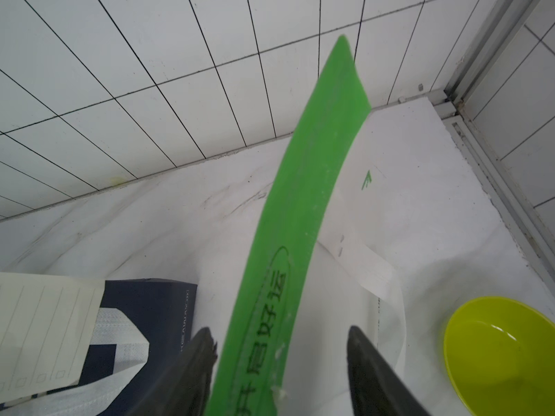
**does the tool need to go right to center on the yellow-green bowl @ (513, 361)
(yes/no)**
Yes.

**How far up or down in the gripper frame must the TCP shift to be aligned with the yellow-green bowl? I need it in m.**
Down by 0.155 m.

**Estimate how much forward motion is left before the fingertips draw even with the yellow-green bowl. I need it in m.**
0.090 m.

